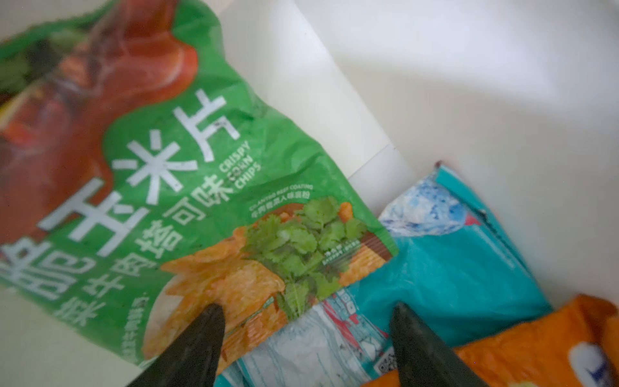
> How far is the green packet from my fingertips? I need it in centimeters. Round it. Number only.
7
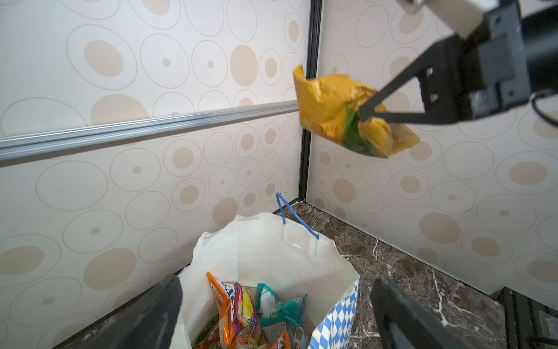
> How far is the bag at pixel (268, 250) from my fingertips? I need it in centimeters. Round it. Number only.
36
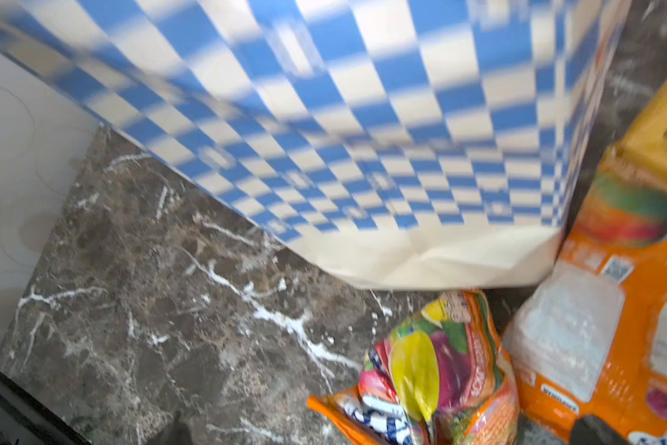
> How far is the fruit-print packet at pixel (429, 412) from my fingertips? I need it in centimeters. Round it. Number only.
12
